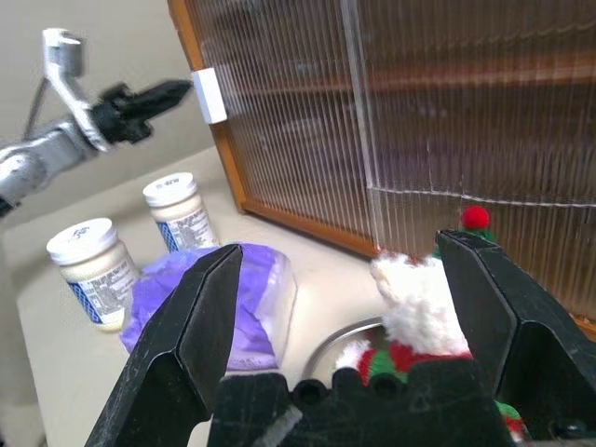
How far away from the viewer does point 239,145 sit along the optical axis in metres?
0.418

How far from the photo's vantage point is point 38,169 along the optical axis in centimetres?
37.9

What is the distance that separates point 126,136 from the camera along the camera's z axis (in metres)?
0.419

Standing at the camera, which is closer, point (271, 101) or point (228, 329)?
point (228, 329)

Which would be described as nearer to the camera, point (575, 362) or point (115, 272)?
point (575, 362)

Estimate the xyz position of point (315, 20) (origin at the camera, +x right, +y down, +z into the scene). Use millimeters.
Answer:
(16, -151, 270)

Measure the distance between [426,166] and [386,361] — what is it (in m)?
0.139

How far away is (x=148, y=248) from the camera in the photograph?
16.87 inches

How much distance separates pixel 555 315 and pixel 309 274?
0.903 ft

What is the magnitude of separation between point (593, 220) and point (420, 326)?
0.388 feet

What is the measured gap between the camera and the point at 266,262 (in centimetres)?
27.6

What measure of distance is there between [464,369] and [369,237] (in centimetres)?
26.5

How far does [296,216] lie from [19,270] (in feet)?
1.060

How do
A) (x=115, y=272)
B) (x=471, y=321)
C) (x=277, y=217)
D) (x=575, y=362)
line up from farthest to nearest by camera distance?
1. (x=277, y=217)
2. (x=115, y=272)
3. (x=471, y=321)
4. (x=575, y=362)

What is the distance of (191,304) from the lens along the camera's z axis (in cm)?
7.5

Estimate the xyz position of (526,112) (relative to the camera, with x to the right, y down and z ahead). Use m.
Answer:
(0.126, -0.061, 0.196)

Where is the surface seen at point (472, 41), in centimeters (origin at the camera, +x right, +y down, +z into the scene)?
(10.0, -10.2, 20.2)

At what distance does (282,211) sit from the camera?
16.02 inches

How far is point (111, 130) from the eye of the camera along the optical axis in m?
0.406

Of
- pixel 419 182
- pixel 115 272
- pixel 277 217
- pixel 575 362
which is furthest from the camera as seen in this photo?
pixel 277 217

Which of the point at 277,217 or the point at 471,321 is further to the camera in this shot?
the point at 277,217

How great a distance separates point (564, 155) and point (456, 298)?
15.0cm

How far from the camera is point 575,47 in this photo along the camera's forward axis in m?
0.172
